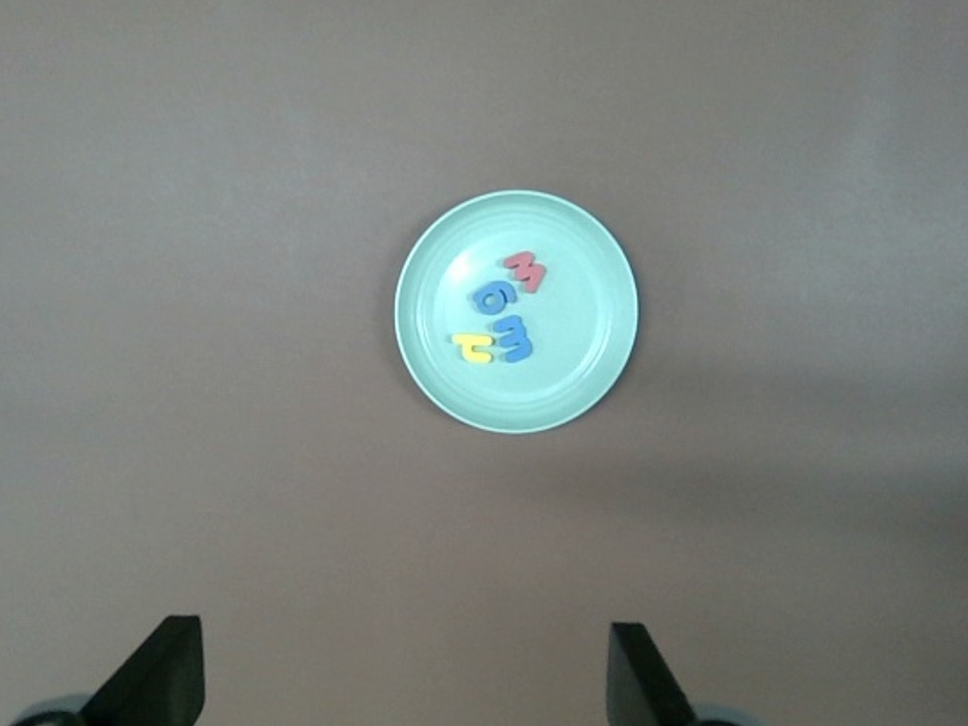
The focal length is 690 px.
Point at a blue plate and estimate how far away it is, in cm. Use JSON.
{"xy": [518, 298], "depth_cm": 58.6}
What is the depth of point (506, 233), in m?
0.576
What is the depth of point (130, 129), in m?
0.586
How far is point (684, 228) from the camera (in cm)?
57.4
